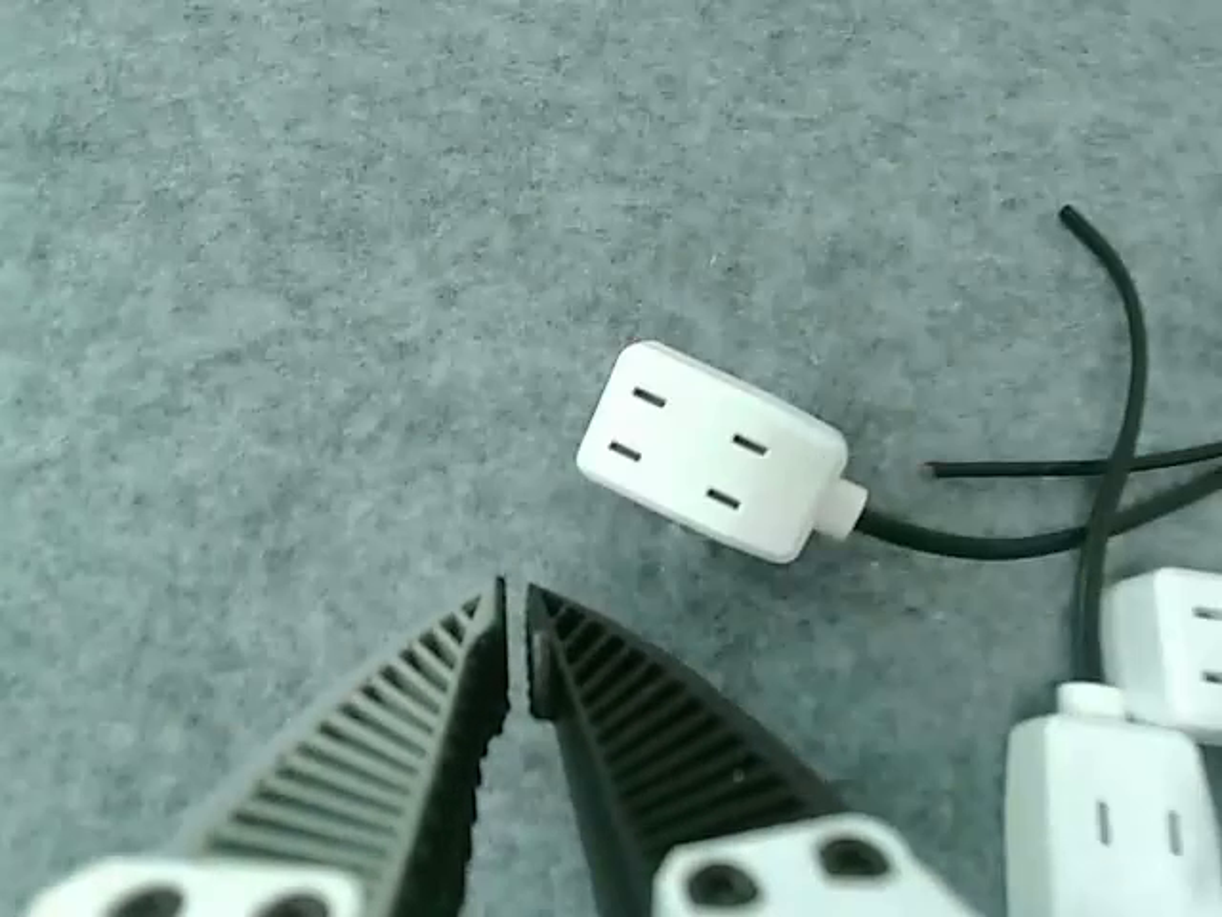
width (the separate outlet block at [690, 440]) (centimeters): 3
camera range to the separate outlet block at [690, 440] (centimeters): 17
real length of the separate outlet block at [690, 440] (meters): 0.06
